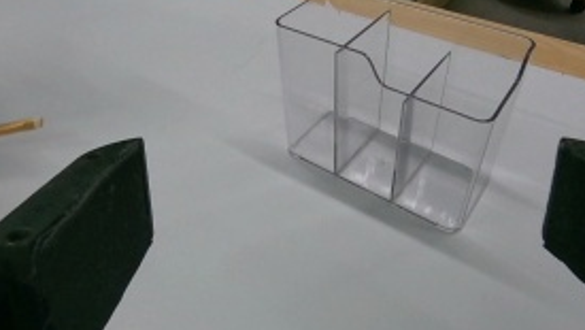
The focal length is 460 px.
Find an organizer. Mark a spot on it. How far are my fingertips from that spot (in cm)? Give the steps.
Where the fingertips would meet: at (341, 156), depth ≈ 11.2 cm
Organizer: at (400, 75), depth ≈ 29.6 cm
Forward = object depth - fingertip depth = 29.6 - 11.2 = 18.4 cm
Right of the fingertips ≈ 5.2 cm
Down from the fingertips ≈ -4.1 cm
Total distance = sqrt(forward^2 + right^2 + down^2) = sqrt(18.4^2 + 5.2^2 + (-4.1)^2) = 19.6 cm
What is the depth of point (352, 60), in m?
0.238
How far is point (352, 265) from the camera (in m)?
0.254
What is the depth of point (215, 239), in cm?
27.0
